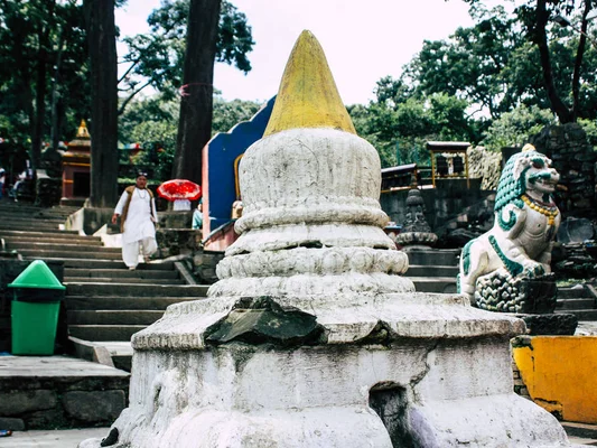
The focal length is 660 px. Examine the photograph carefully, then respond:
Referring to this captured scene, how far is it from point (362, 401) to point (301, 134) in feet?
3.67

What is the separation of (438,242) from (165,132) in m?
17.9

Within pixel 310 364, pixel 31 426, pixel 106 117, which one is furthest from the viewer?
pixel 106 117

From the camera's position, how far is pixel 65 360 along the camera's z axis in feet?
19.6

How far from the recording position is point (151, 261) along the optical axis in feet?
36.3

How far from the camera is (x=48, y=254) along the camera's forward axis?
1087cm

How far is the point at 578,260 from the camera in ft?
49.8

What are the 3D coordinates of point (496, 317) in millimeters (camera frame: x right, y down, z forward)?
(778, 367, 2600)

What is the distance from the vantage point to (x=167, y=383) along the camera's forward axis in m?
2.46

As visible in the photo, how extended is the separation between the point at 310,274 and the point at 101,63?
15.7 meters

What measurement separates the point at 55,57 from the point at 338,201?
96.2 feet

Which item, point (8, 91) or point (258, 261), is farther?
point (8, 91)

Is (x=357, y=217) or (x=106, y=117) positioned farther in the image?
(x=106, y=117)

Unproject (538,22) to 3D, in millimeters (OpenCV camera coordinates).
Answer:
(7191, -6031, 19856)

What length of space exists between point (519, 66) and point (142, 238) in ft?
92.7

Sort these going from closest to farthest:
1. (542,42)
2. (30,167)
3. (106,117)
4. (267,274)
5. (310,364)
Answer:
(310,364) < (267,274) < (106,117) < (542,42) < (30,167)

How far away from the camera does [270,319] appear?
2.23 m

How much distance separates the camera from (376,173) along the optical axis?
2.92 metres

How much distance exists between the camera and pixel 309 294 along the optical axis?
99.3 inches

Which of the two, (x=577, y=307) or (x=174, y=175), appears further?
(x=174, y=175)

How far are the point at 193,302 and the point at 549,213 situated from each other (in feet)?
13.3

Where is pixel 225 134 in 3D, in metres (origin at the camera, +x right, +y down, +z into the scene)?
(-1.57, -1.92, 14.31)

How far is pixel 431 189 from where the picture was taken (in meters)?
21.2
